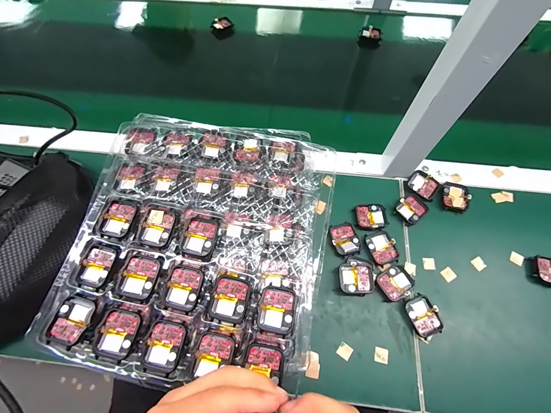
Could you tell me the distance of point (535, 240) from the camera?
0.374 metres

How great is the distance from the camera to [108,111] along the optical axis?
0.490 metres

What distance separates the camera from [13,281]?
0.308 m

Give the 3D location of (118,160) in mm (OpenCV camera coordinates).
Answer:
(-198, -58, 337)

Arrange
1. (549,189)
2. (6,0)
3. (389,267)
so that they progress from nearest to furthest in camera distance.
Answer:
1. (389,267)
2. (549,189)
3. (6,0)

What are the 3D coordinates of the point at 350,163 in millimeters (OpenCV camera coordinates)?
(120, -70, 428)

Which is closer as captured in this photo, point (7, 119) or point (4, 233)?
point (4, 233)

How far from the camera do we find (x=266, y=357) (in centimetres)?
25.7

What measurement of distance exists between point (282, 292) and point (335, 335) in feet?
0.355

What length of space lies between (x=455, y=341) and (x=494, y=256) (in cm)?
13.3

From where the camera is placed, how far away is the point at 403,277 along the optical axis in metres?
0.347

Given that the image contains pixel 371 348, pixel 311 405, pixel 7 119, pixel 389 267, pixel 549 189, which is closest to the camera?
pixel 311 405

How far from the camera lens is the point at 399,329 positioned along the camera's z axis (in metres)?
0.329

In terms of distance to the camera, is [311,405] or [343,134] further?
[343,134]

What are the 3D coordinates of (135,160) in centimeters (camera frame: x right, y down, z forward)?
(-18.1, -6.0, 34.7)

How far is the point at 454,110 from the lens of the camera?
0.970 feet

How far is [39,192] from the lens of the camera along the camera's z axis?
1.095 ft

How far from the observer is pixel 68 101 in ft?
1.603

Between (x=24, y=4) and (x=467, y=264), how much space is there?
1130mm

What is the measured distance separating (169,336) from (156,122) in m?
0.265

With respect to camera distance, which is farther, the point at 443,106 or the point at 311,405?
the point at 443,106

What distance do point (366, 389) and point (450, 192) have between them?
29.3 cm

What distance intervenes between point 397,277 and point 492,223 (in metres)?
0.175
